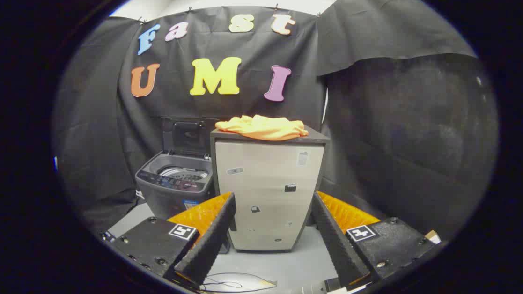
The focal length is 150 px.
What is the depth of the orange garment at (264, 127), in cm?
48.5
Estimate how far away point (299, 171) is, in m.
0.48
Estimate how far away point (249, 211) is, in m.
0.50
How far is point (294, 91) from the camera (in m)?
1.04
